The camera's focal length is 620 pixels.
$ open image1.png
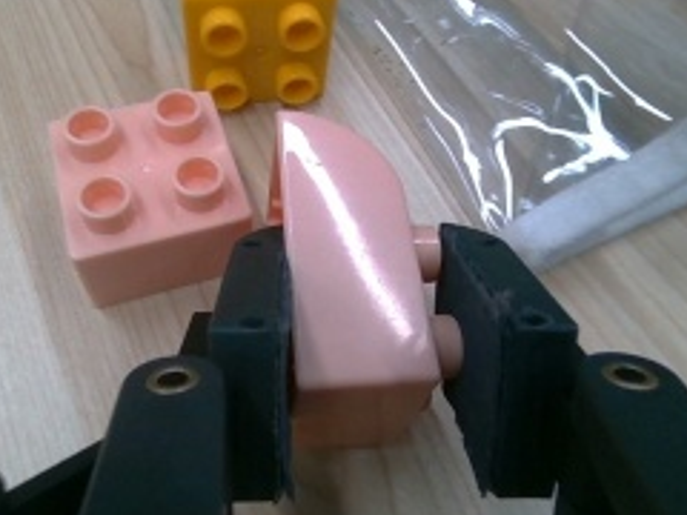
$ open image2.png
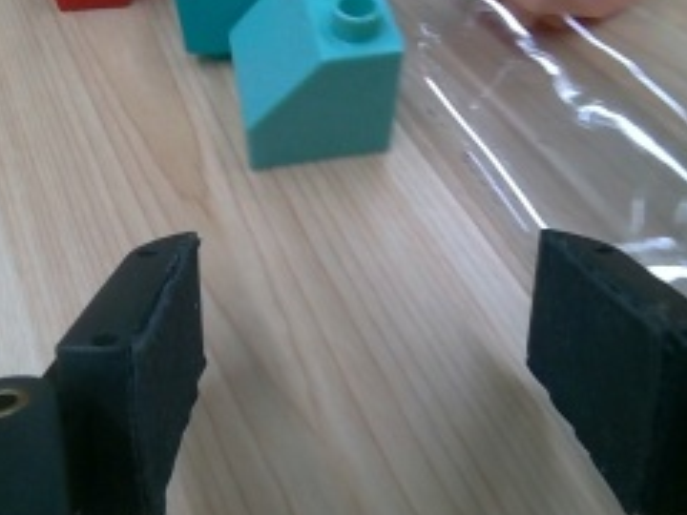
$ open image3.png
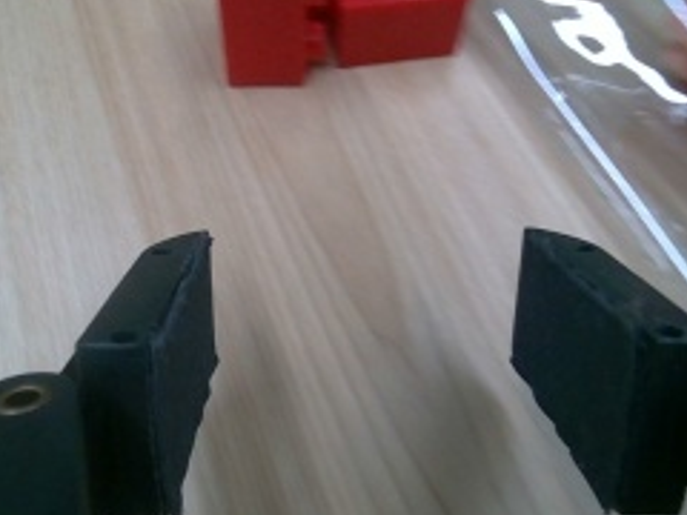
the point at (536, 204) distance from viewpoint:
13.8 cm
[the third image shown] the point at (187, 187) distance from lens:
13.5 cm
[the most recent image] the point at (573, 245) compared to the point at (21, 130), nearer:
the point at (573, 245)
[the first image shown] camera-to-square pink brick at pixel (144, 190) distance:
11.0 cm
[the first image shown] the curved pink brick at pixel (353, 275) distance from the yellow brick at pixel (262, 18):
6.7 cm
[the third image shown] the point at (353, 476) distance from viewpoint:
10.9 cm
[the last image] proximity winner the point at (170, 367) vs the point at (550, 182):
the point at (170, 367)
